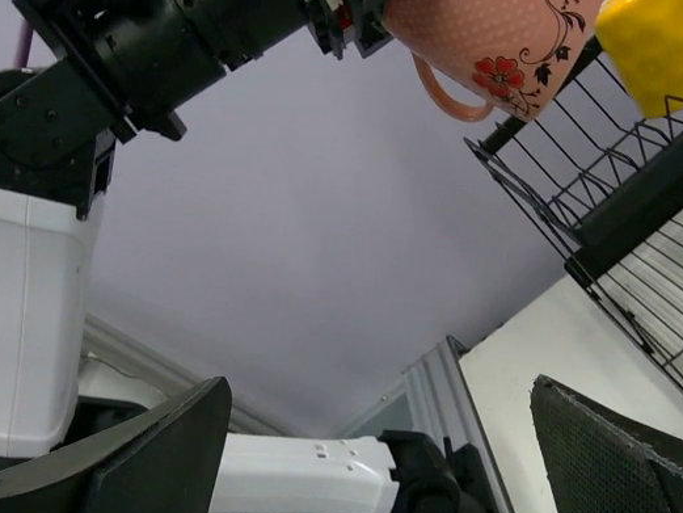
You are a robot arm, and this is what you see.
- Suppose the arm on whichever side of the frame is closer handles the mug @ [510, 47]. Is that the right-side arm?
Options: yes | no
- yes
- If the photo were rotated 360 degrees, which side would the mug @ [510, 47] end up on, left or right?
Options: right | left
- right
